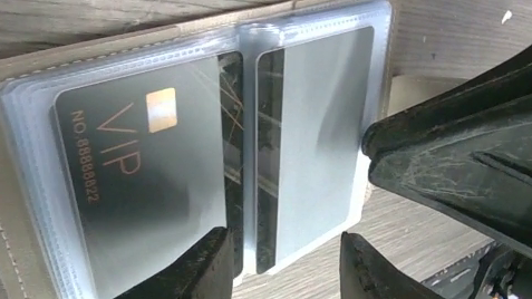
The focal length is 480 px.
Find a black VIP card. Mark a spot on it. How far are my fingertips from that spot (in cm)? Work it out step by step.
Where the fingertips would meet: at (283, 237), depth ≈ 14.9 cm
Black VIP card: at (139, 123), depth ≈ 12.7 cm
Forward = object depth - fingertip depth = 12.7 - 14.9 = -2.2 cm
Right of the fingertips ≈ -3.8 cm
Down from the fingertips ≈ -3.3 cm
Distance = √(forward² + right² + down²) = √((-2.2)² + (-3.8)² + (-3.3)²) = 5.5 cm
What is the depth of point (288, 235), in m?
0.186
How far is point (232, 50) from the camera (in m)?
0.140
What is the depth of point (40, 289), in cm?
13.0
